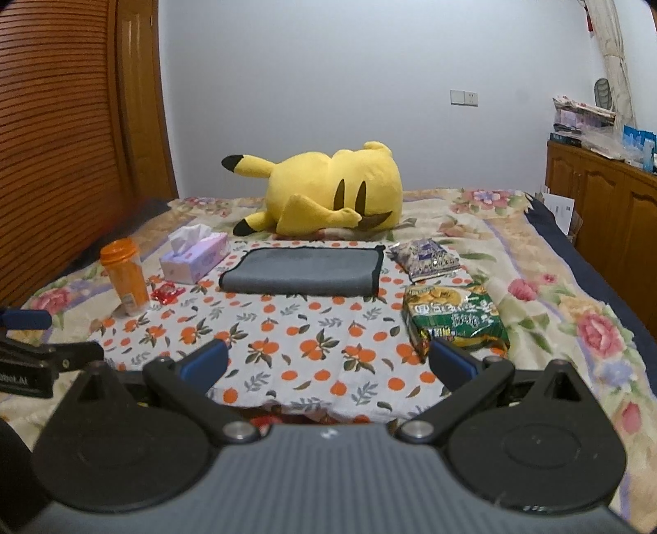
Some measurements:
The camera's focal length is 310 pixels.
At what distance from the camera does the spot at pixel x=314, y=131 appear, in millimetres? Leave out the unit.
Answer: 1738
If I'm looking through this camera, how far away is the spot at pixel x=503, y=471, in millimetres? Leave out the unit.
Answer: 39
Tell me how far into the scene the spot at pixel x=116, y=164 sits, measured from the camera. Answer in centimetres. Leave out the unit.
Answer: 89.3
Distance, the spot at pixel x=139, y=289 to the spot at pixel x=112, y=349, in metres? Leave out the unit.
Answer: 0.130
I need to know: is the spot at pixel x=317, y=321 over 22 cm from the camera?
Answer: yes
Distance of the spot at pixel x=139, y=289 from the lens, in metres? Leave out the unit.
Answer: 0.493
